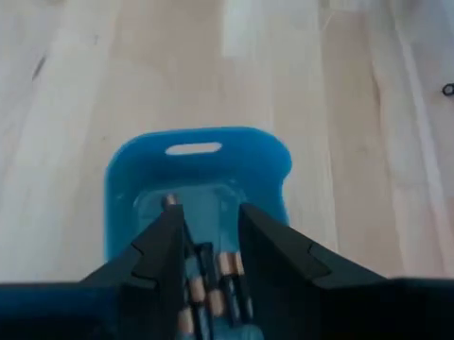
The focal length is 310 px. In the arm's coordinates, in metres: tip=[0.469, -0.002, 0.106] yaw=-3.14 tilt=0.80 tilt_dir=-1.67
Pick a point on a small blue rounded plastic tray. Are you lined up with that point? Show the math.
Small blue rounded plastic tray: pixel (233, 175)
Going straight down, the gripper lands at: (182, 263)
Offset right in the image ≈ 0.034 m
Offset up in the image ≈ 0.058 m
Image right, in the arm's axes = (cos(yaw), sin(yaw)) = (cos(-3.14), sin(-3.14)) = (-1.000, -0.002)
Image up, in the arm's axes = (-sin(yaw), cos(yaw)) = (0.002, -1.000)
Move = offset right * image right + offset up * image up = 0.034 * (-1.000, -0.002) + 0.058 * (0.002, -1.000) = (-0.034, -0.058) m
Target = tip + move = (0.469, -0.002) + (-0.034, -0.058) = (0.435, -0.060) m
Distance to move = sqrt((-0.034)^2 + (-0.058)^2) = 0.067 m
Lined up (within 0.02 m)? 0.067 >= 0.02, so no
